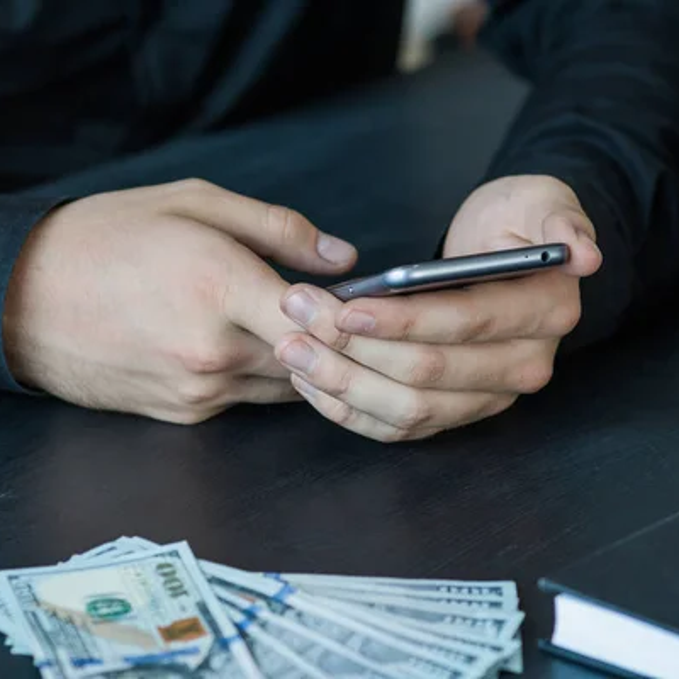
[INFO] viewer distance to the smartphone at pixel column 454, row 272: 107 cm
